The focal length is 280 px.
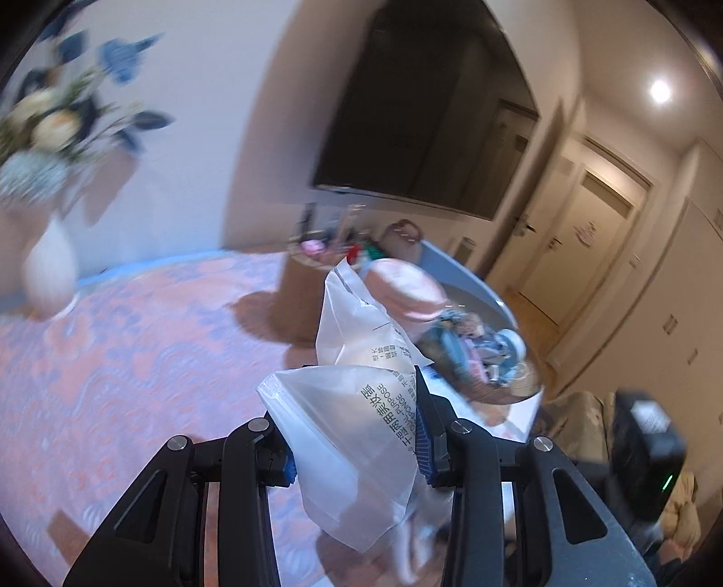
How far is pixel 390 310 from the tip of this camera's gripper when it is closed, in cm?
12.3

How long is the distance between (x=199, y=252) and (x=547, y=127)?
191.5 cm

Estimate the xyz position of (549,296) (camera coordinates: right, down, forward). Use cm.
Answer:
(271.9, -6.3, 330.0)

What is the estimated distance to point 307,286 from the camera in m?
0.30

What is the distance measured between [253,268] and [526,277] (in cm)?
403.8

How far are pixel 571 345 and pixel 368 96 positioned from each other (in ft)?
9.21

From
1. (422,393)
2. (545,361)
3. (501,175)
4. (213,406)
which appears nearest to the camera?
(422,393)

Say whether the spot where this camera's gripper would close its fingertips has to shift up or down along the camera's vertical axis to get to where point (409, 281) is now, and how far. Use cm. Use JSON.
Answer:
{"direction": "up", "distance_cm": 5.4}

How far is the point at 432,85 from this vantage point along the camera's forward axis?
389 millimetres

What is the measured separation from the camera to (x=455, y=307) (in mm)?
553

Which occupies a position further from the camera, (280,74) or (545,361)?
(545,361)

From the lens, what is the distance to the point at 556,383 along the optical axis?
206.0 centimetres

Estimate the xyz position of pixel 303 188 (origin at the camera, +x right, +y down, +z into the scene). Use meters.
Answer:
(-0.108, -0.221, 0.510)

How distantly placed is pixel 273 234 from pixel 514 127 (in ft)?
2.78

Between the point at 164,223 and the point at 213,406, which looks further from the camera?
the point at 164,223

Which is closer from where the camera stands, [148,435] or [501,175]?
[148,435]

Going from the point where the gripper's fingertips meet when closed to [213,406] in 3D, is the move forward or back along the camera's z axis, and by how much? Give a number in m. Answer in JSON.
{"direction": "forward", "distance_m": 0.105}

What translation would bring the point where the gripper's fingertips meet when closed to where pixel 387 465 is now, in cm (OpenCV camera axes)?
(1.0, 2.1, -4.9)

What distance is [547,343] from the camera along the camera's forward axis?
270.7 cm

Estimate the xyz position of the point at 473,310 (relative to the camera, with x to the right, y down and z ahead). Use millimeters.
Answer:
(241, 20, 551)

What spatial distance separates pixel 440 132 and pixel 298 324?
1.601ft

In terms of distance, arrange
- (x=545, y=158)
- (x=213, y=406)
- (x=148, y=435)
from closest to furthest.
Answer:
(x=148, y=435) → (x=213, y=406) → (x=545, y=158)

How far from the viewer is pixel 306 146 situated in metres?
0.44

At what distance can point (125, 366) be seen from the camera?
0.700 feet

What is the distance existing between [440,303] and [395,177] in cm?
34.2

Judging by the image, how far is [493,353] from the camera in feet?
1.25

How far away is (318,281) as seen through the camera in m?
0.29
